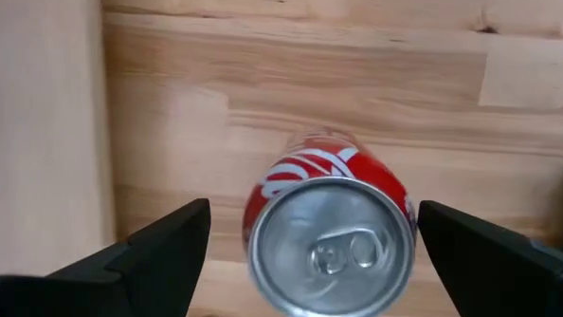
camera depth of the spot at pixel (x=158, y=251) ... 7.1 cm.
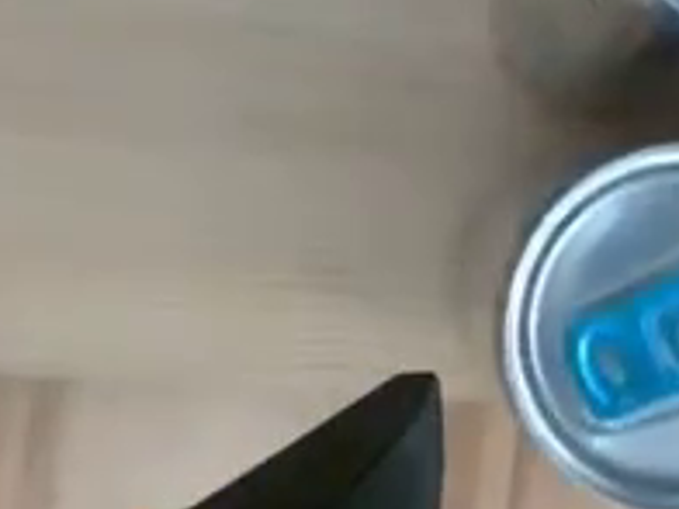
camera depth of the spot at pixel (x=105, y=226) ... 28.6 cm.
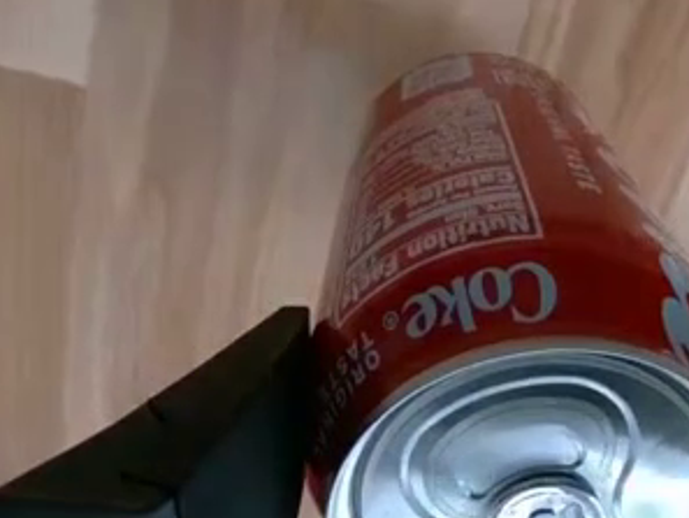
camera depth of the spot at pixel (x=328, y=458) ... 8.9 cm.
